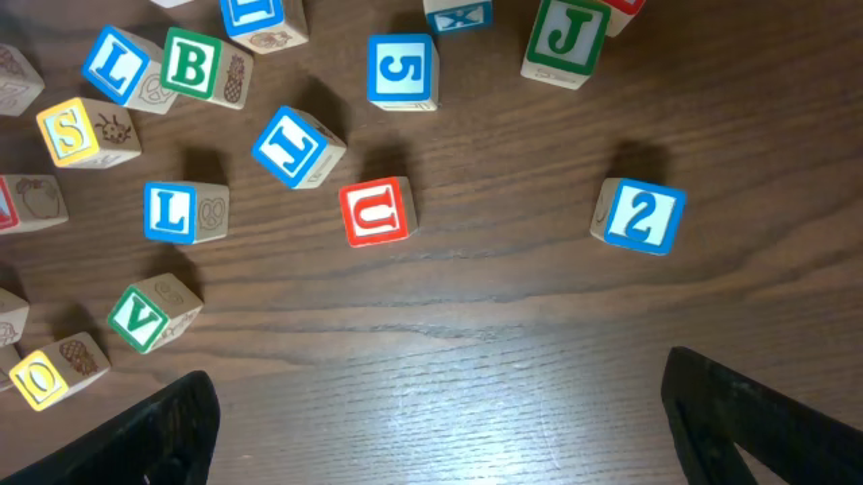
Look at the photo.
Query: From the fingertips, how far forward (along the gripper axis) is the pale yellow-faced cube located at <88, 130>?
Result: Roughly 15.8 cm.
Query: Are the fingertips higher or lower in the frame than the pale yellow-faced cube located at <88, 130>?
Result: Lower.
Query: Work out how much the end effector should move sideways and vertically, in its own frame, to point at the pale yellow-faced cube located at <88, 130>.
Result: Left by 17.9 cm; up by 3.0 cm.
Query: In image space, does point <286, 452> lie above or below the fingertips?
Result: Below.
